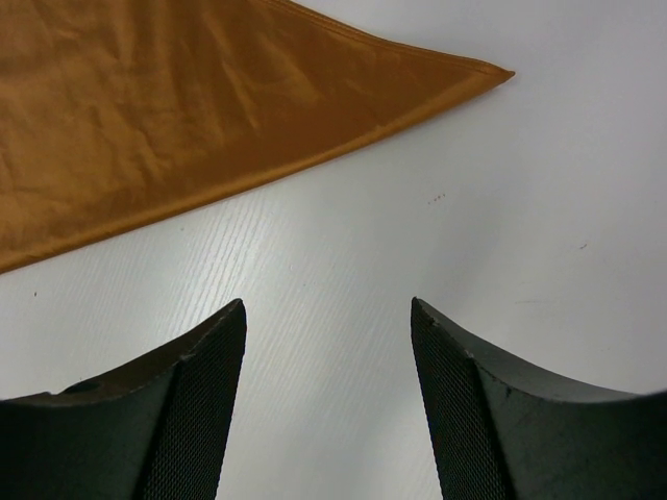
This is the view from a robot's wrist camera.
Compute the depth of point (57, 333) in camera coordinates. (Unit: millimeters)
Around 346 millimeters

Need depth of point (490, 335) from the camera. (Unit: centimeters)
Around 29.5 centimeters

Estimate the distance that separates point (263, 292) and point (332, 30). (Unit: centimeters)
Around 20.7 centimeters

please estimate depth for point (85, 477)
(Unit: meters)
Around 0.058 meters

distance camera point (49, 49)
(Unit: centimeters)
Around 34.3 centimeters

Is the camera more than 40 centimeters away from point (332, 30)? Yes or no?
No

